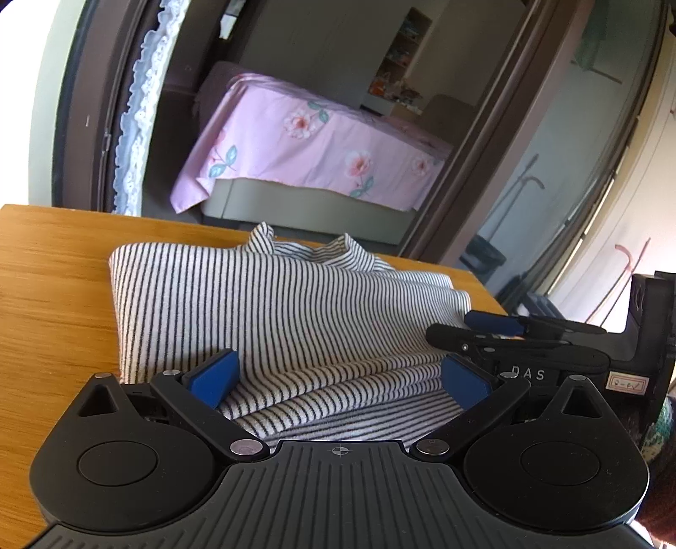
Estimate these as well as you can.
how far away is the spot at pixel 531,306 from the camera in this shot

98.4 centimeters

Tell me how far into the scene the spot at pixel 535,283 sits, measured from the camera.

129.5 centimeters

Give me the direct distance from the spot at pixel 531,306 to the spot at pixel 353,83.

298.0 centimeters

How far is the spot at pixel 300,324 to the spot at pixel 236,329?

3.9 centimeters

